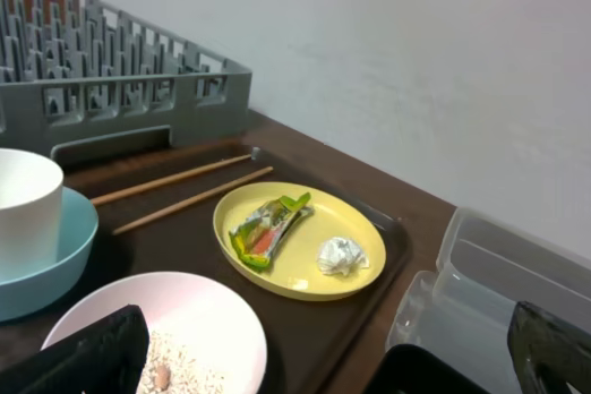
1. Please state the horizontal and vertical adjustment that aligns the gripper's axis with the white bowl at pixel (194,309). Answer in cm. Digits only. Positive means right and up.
(-8.9, -10.3)
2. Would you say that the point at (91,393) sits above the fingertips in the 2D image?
no
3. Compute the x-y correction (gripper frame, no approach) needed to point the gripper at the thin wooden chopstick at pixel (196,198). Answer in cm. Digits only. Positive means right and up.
(-14.1, -9.6)
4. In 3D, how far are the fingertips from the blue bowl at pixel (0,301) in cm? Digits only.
23.7
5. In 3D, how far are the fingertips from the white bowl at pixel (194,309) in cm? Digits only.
18.8
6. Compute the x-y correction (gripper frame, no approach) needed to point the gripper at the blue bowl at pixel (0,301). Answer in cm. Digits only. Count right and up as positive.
(-19.8, -7.8)
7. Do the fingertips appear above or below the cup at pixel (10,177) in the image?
below
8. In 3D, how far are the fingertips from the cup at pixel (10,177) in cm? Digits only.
26.6
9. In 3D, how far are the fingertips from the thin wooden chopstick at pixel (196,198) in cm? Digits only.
34.7
